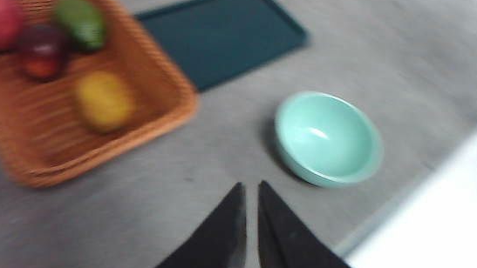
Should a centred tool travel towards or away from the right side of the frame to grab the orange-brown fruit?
Away from
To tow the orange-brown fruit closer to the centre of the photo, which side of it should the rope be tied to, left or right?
Right
